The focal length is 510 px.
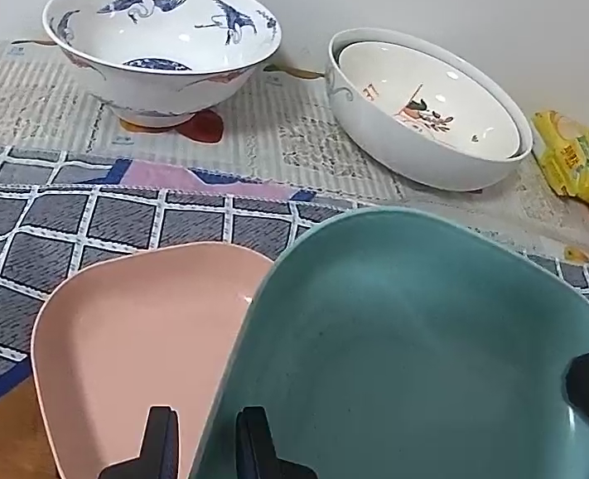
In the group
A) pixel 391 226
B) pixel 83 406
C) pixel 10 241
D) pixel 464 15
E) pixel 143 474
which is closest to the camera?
pixel 143 474

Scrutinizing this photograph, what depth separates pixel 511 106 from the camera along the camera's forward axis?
45.6 cm

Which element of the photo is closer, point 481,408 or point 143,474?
point 143,474

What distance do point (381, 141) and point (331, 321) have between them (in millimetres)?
263

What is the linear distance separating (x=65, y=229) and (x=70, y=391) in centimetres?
10.2

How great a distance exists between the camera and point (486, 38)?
0.506 m

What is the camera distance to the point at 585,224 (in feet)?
1.614

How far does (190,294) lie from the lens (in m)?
0.271

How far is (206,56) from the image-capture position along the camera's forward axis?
1.402 feet

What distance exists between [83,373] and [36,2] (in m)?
0.373

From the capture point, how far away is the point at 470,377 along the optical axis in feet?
0.510

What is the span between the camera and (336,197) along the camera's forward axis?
38.7cm

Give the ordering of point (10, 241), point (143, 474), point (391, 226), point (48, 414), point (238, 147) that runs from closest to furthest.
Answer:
1. point (143, 474)
2. point (391, 226)
3. point (48, 414)
4. point (10, 241)
5. point (238, 147)

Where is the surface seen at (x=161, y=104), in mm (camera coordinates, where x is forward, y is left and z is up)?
(336, 89, 95)

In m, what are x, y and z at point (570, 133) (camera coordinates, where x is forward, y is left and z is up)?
(0.499, -0.309, 0.122)

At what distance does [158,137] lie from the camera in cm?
37.8

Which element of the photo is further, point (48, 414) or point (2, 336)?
point (2, 336)

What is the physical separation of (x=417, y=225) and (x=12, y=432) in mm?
198

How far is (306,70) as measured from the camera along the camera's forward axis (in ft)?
1.669

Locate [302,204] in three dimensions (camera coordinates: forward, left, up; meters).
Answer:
(0.344, -0.006, 0.024)

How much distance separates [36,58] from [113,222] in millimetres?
237

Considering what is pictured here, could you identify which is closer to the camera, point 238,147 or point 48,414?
point 48,414

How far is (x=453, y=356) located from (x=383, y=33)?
1.319 ft
